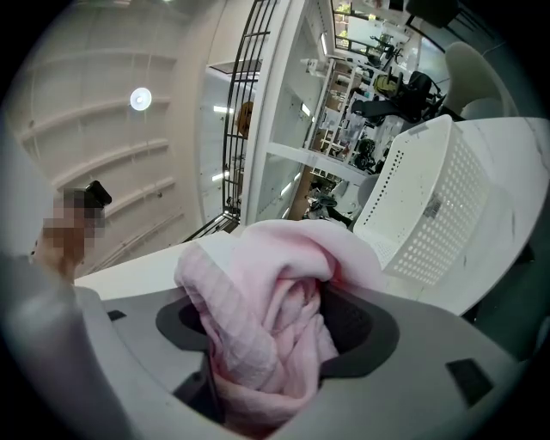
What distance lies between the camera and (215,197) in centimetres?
646.7

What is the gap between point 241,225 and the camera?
13.171 feet

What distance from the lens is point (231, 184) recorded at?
378.2 cm

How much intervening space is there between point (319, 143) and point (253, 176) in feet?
17.789

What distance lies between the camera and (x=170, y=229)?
4.951m

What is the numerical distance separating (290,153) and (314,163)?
21.15 inches

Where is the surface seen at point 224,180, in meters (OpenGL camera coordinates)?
(-1.492, 1.154, -3.731)

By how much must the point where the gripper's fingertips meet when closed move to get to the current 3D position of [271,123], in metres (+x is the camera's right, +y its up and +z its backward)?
(-0.029, 1.978, -2.194)

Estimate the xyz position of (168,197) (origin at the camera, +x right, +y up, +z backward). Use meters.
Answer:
(-4.240, 0.839, -4.390)

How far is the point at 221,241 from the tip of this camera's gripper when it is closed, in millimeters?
1571

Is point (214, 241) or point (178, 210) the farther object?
point (178, 210)

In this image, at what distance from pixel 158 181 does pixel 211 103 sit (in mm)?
3501

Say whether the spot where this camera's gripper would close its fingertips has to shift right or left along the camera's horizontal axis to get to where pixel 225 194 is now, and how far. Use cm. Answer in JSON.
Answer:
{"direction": "left", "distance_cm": 158.7}

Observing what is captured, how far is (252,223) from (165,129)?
457.8cm

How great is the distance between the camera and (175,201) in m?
4.761

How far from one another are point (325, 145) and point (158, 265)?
315.49 inches

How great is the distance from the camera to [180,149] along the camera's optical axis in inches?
140.04

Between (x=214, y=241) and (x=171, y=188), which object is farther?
(x=171, y=188)

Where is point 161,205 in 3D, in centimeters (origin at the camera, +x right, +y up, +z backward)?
(-445.0, 47.9, -418.2)

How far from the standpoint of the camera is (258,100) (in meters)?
2.057

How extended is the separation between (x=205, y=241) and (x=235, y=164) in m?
2.628

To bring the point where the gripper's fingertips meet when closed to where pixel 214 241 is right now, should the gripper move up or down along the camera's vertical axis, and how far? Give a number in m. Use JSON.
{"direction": "down", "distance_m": 0.238}

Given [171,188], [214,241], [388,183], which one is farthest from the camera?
[171,188]

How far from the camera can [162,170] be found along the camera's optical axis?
377.7cm

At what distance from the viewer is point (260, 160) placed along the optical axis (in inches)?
110.81

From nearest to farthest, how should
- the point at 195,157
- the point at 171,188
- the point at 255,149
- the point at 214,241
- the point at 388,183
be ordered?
the point at 388,183
the point at 214,241
the point at 255,149
the point at 195,157
the point at 171,188

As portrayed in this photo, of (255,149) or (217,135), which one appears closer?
(255,149)
